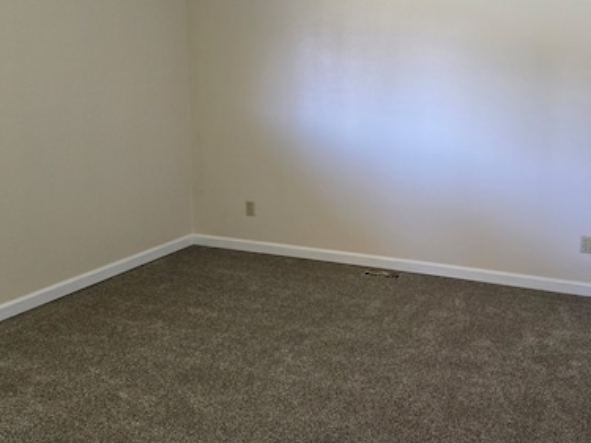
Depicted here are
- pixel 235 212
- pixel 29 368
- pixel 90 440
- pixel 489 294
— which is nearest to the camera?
pixel 90 440

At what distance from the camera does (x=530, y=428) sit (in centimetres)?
228

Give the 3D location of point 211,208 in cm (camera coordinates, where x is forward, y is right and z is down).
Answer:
(481, -63, -10)

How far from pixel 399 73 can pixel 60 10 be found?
203 centimetres

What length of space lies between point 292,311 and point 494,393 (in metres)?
1.33

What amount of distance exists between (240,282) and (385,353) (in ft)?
4.44

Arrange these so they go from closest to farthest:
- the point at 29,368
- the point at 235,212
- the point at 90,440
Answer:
1. the point at 90,440
2. the point at 29,368
3. the point at 235,212

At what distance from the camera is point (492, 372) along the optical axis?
8.89 feet

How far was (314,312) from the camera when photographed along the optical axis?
3480 millimetres

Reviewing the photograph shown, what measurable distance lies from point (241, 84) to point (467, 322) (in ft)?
7.79

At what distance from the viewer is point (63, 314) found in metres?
3.58

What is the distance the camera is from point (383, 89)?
396 cm

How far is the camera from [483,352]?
115 inches

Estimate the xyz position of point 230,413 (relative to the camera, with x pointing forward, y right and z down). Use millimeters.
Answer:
(2515, -252, 778)

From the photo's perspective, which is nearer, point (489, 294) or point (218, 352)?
point (218, 352)

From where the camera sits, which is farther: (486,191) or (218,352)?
(486,191)

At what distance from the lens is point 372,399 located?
2.55m

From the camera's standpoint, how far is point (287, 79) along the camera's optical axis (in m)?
4.27

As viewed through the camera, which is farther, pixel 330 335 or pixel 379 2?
pixel 379 2

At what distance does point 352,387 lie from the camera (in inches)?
105

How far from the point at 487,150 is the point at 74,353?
2.60 m

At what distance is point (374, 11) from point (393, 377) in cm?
237

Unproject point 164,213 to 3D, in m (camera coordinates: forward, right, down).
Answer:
(4.60, -0.94, -0.06)
